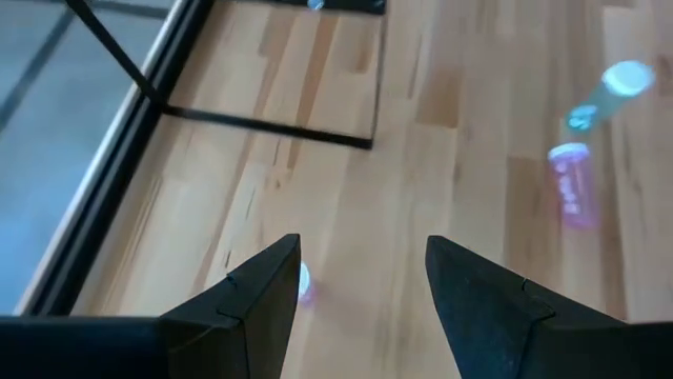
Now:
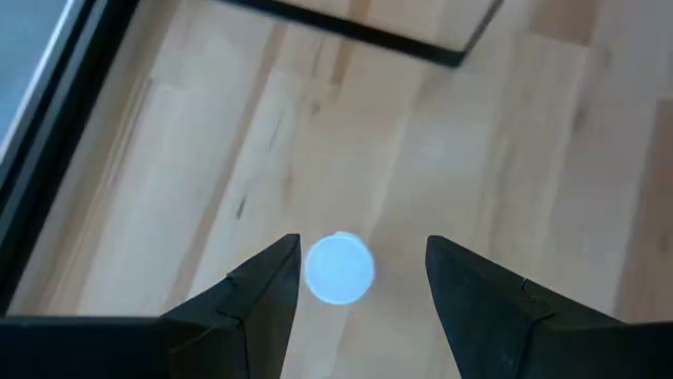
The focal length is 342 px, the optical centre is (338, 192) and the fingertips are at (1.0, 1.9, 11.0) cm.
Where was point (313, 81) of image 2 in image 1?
[275, 167]
